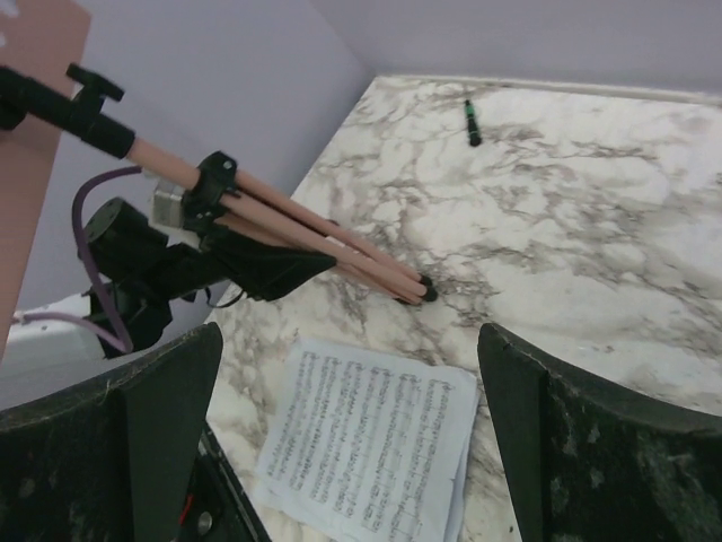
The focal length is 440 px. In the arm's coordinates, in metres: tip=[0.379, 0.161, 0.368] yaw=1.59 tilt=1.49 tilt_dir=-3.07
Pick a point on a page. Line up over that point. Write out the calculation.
Page: pixel (362, 451)
Where the gripper would land: (584, 478)
Gap right in the picture ≈ -0.241 m
Gap up in the picture ≈ 0.058 m
Picture right, in the arm's axes = (cos(yaw), sin(yaw)) = (cos(1.59), sin(1.59)) = (-0.019, 1.000)
Picture up, in the arm's axes = (-sin(yaw), cos(yaw)) = (-1.000, -0.019)
Move = gap right · picture right + gap up · picture up = -0.241 · (-0.019, 1.000) + 0.058 · (-1.000, -0.019) = (-0.053, -0.242) m
Goal = tip + move = (0.379, 0.161) + (-0.053, -0.242) = (0.326, -0.081) m
Length of the move = √((-0.053)² + (-0.242)²) = 0.248 m
Lined up before the move (within 0.02 m)? 0.248 ≥ 0.02, so no
